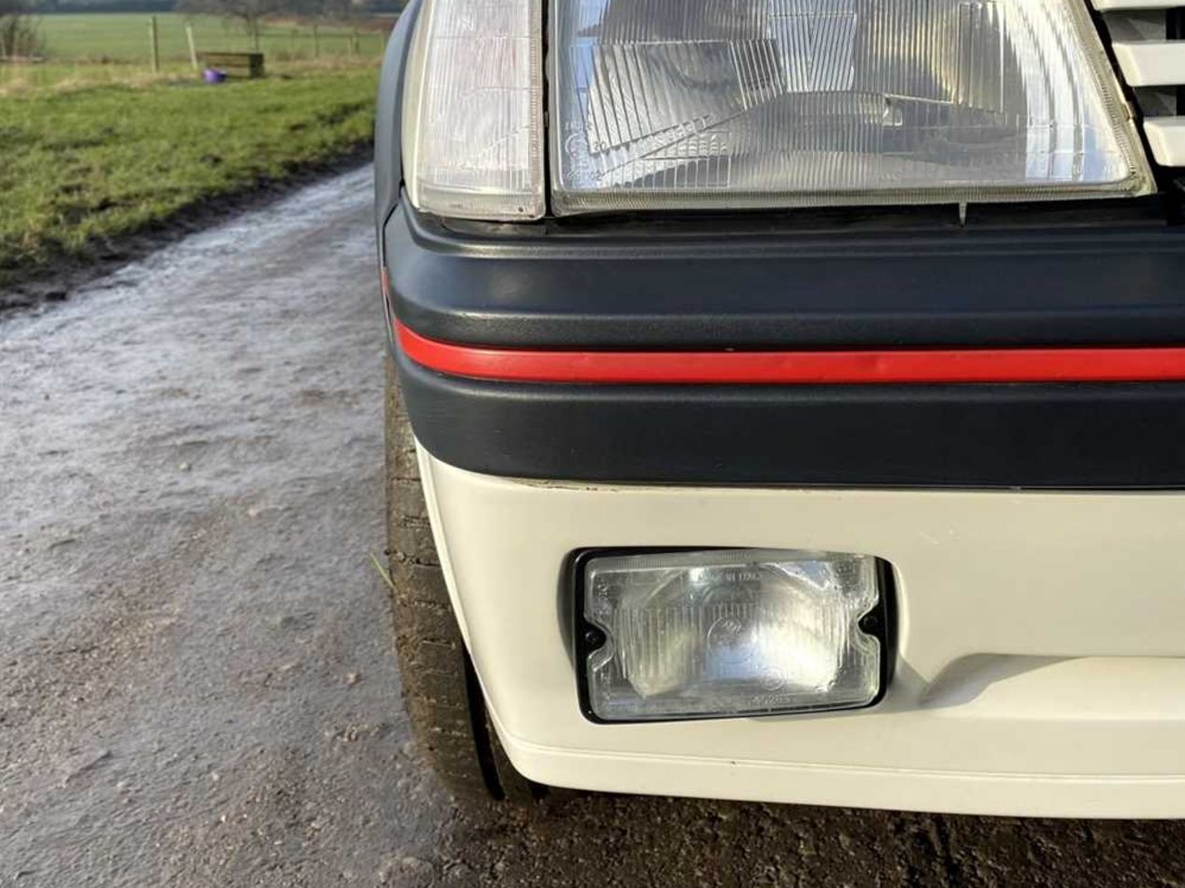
If I'm looking through this camera, how far away is the fog light lens at 732,633? 35.2 inches
Estimate the distance from the camera to the headlight lens at 825,66. 35.4 inches
Is the gap between the camera and the black bumper trim at 951,437 smaller than 20 inches? Return a boolean. false
From where this photo was taken, how far away is the red bumper stripe? 32.4 inches
